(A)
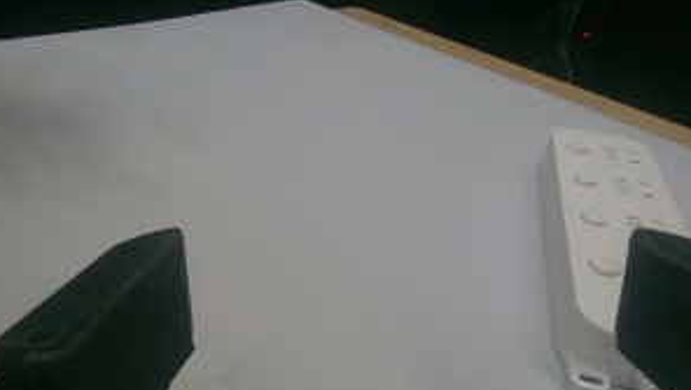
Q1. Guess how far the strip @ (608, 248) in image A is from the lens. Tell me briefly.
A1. About 10.0 inches from the camera.

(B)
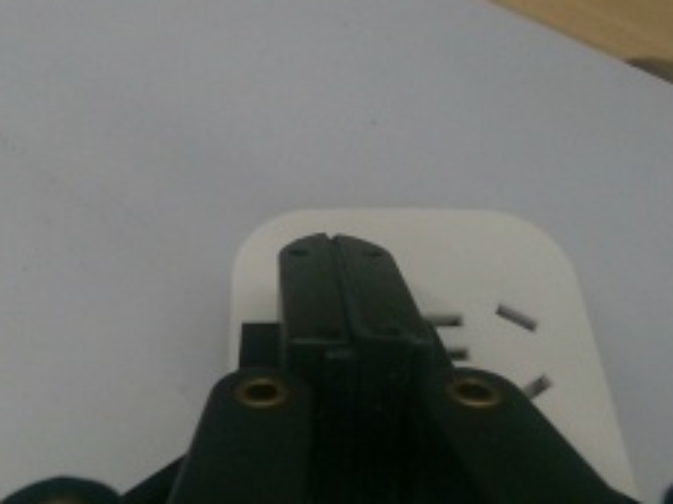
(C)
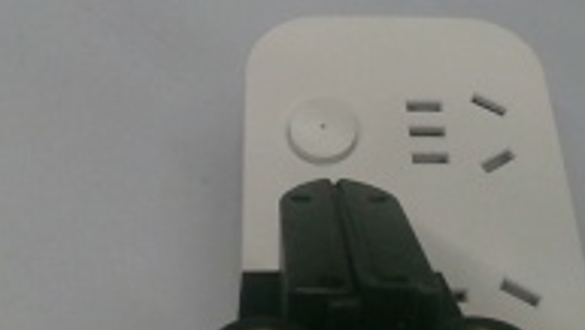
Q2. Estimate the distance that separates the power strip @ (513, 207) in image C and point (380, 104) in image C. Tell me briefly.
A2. They're about 1.4 inches apart.

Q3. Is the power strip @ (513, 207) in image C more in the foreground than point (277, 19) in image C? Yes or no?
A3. yes

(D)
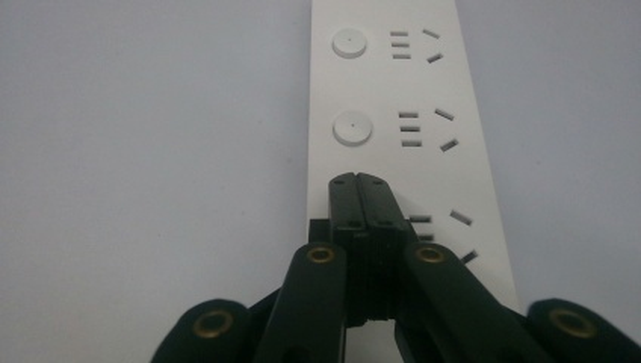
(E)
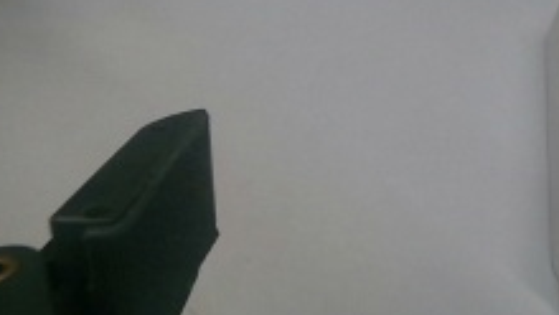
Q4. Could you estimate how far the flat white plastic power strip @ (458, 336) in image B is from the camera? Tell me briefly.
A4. Around 4.7 inches.

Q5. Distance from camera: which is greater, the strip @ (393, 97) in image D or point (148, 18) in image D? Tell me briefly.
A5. I think point (148, 18) in image D.

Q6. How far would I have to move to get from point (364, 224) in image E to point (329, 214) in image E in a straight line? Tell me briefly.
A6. That's roughly 0.7 inches.

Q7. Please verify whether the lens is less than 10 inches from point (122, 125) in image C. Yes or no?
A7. yes

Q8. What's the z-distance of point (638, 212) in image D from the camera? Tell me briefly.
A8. Around 5.8 inches.

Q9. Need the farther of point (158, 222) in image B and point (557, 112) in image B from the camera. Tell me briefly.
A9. Point (557, 112) in image B.

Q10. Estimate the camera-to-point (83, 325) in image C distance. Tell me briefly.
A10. I'd say 5.9 inches.

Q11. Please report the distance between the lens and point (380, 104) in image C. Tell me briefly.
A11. Point (380, 104) in image C sits about 5.7 inches away.

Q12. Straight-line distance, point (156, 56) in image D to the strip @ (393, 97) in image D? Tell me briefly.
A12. Just about 5.2 inches.

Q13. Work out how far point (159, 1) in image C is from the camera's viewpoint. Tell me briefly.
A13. Around 7.7 inches.

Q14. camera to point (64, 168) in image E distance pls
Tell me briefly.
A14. Approximately 11.0 inches.

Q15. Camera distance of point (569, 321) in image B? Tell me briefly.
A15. It's 4.9 inches away.

